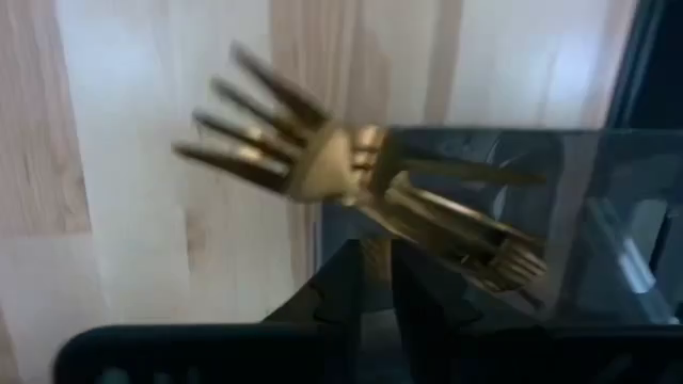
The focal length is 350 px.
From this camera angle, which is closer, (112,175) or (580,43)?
(112,175)

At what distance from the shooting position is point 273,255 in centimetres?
20.7

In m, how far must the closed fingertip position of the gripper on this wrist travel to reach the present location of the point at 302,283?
0.121

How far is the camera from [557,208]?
0.216 m

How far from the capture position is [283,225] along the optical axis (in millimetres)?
204

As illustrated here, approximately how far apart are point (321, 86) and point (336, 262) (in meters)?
0.127

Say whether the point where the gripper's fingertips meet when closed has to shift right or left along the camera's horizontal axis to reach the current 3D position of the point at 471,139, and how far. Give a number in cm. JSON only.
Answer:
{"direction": "right", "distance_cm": 7.1}

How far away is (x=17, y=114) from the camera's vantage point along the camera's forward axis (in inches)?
6.01

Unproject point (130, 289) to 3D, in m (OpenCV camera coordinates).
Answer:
(-0.118, 0.052, 0.188)

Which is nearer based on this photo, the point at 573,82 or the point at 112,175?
the point at 112,175

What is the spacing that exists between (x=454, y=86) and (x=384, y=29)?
0.056 meters

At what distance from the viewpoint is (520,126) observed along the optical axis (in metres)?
0.232

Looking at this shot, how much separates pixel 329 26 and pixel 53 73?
129mm

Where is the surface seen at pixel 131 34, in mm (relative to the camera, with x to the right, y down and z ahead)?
(-97, -74, 156)

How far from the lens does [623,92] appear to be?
252 mm

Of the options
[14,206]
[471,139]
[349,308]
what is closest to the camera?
[349,308]

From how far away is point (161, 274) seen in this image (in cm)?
19.1

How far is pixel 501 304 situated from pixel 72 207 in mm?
195

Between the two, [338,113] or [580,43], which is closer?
[338,113]

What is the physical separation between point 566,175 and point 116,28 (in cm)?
25.5

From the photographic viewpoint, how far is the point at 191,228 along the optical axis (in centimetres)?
18.9

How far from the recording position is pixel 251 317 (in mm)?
215

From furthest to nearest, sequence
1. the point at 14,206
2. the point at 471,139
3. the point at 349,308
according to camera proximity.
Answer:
1. the point at 471,139
2. the point at 14,206
3. the point at 349,308

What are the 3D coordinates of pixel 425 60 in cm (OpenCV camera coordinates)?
(4.7, -7.9, 20.1)

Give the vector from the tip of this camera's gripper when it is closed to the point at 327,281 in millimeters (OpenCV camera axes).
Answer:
(-14, 0, -33)

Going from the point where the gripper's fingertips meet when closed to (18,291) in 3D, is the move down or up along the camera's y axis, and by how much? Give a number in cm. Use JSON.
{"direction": "down", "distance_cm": 2.9}

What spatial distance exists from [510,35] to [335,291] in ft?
0.697
